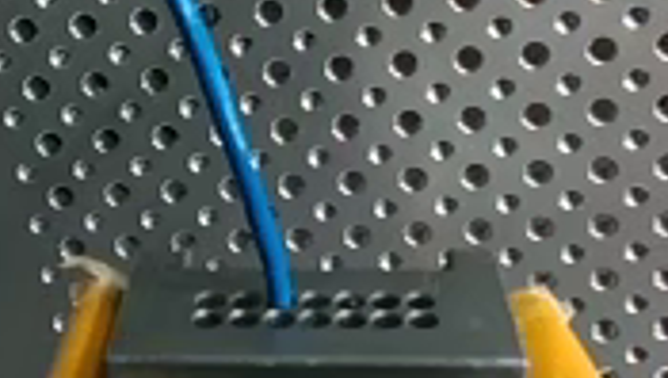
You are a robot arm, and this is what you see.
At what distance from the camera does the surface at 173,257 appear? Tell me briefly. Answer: About 39.7 cm from the camera.
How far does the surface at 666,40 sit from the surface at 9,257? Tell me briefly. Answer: They're about 23.2 cm apart.
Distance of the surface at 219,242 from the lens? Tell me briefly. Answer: The surface at 219,242 sits about 39.2 cm away.
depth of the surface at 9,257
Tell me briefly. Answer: Roughly 40.4 cm.
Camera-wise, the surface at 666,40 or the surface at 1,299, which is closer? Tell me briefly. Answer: The surface at 666,40 is closest.
